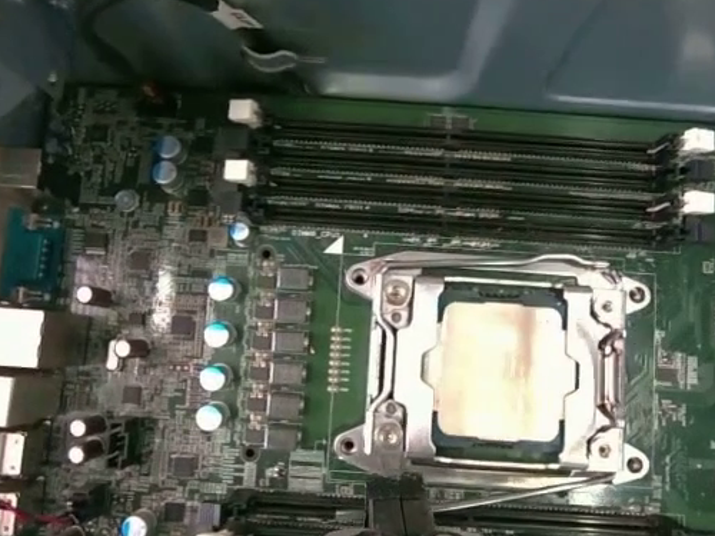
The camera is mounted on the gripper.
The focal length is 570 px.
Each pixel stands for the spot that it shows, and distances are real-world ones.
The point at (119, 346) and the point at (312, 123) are 0.097 m apart.
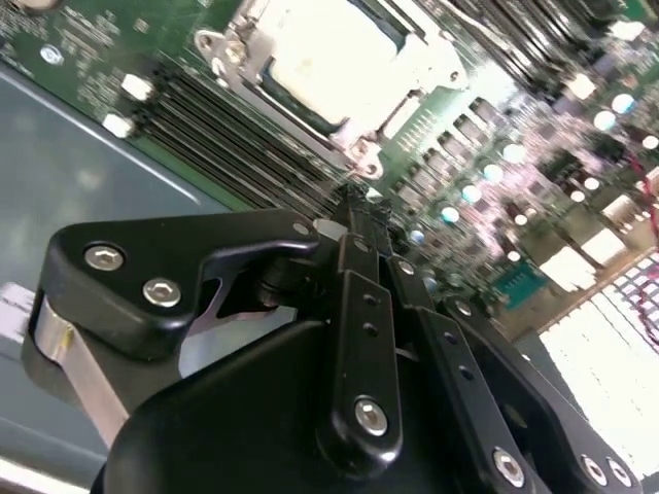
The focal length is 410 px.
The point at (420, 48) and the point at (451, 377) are 0.141 m apart.
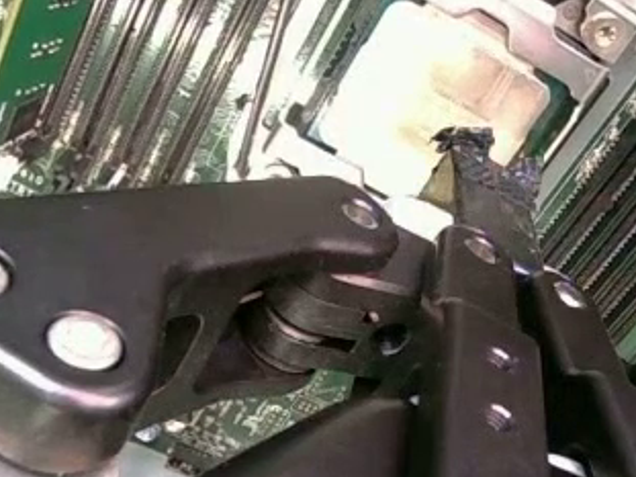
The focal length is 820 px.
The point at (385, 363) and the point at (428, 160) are 0.086 m apart.
